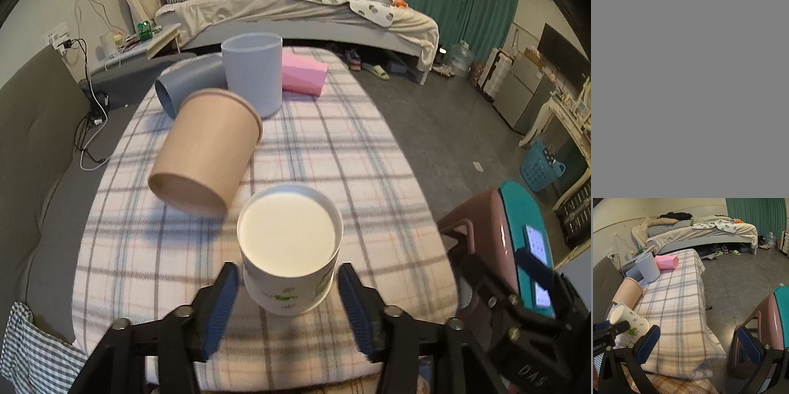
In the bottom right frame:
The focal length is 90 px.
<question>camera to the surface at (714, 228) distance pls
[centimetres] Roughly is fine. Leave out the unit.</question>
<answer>113</answer>
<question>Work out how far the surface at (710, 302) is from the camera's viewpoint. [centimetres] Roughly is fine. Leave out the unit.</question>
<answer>85</answer>
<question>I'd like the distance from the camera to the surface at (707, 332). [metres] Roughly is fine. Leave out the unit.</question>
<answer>0.19</answer>
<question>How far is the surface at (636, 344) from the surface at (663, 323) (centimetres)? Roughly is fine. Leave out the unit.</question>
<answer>13</answer>
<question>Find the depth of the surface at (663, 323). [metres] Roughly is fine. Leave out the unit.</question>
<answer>0.20</answer>
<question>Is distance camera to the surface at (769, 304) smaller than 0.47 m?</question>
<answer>Yes.</answer>
